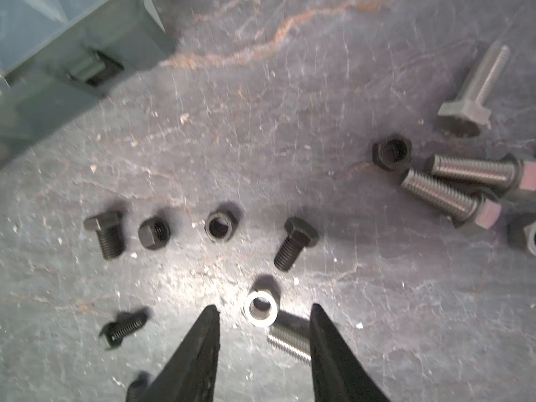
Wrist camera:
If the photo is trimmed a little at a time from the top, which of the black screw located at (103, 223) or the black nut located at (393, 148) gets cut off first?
The black nut
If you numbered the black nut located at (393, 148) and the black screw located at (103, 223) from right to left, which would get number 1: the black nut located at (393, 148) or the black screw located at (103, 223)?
The black nut
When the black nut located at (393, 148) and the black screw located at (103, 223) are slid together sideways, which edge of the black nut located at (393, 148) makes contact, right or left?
Left
